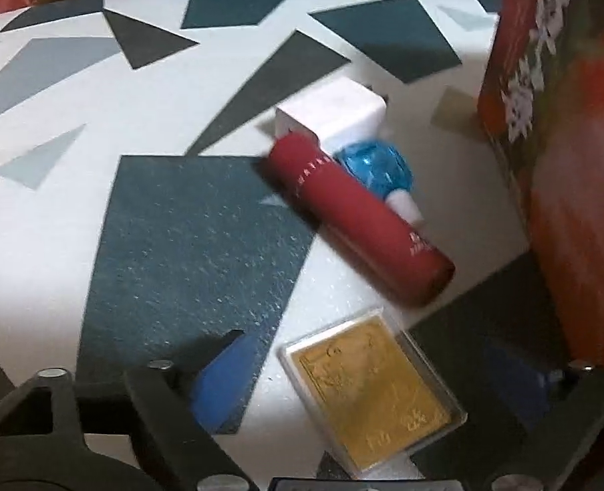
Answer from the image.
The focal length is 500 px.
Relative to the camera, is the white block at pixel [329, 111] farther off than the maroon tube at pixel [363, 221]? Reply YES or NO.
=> YES
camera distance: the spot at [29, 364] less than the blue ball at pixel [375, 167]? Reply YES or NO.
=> YES
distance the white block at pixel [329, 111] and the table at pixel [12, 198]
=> Approx. 17.4 centimetres
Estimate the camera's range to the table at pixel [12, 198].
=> Approx. 23.5 centimetres
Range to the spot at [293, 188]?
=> Approx. 22.3 centimetres
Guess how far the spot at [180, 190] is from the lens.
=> Approx. 23.7 centimetres
